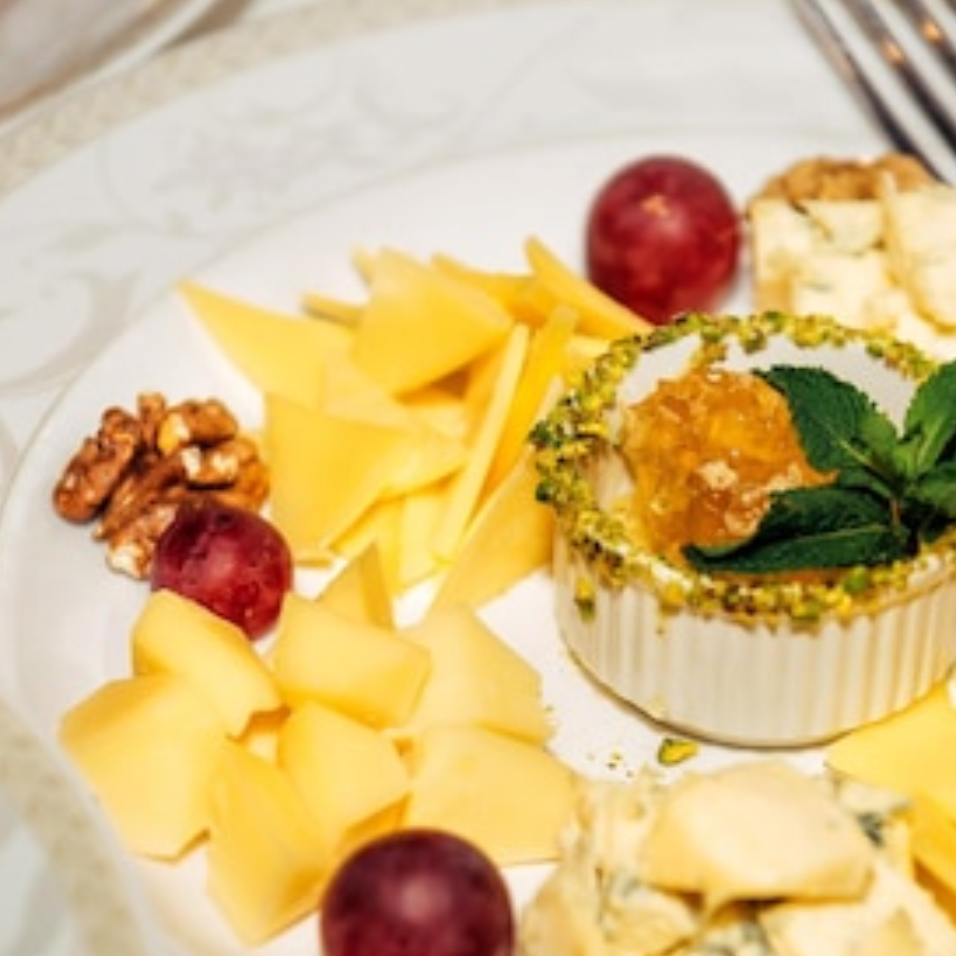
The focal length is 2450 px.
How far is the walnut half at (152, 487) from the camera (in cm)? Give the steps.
Endpoints: (60, 518), (235, 417)
True size ~ 3.1 cm
Size in the image = sqrt((235 - 60)**2 + (518 - 417)**2) = 202 px
Depth = focal length * true size / size in the image = 2450 * 3.1 / 202 = 37.6 cm
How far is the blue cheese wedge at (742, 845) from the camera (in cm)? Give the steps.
Endpoints: (640, 861), (872, 843)
True size ~ 2.8 cm
Size in the image = sqrt((872 - 640)**2 + (861 - 843)**2) = 233 px
Depth = focal length * true size / size in the image = 2450 * 2.8 / 233 = 29.4 cm
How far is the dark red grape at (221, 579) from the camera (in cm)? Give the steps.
Endpoints: (163, 531), (287, 594)
True size ~ 2.0 cm
Size in the image = sqrt((287 - 163)**2 + (594 - 531)**2) = 139 px
Depth = focal length * true size / size in the image = 2450 * 2.0 / 139 = 35.3 cm
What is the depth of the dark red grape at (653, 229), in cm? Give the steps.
Endpoints: (662, 154), (662, 323)
True size ~ 2.8 cm
Size in the image = 323 - 154 = 169 px
Depth = focal length * true size / size in the image = 2450 * 2.8 / 169 = 40.6 cm
